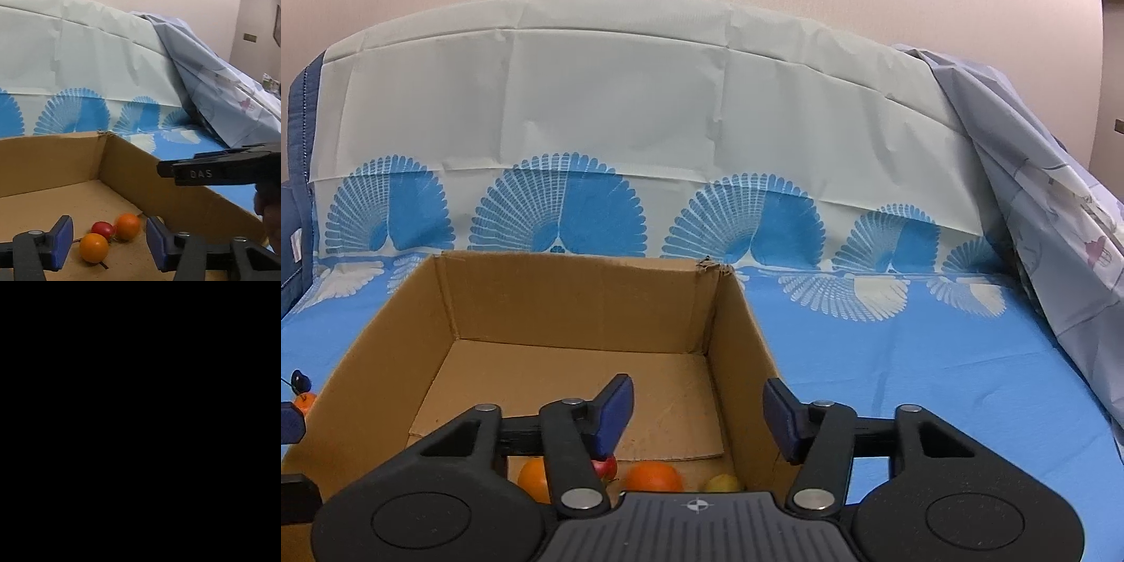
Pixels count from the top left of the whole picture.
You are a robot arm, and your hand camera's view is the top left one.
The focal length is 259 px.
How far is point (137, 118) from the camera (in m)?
0.93
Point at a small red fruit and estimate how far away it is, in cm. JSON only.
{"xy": [103, 228], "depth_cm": 34.8}
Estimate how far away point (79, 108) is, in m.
0.73
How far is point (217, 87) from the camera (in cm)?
96.4
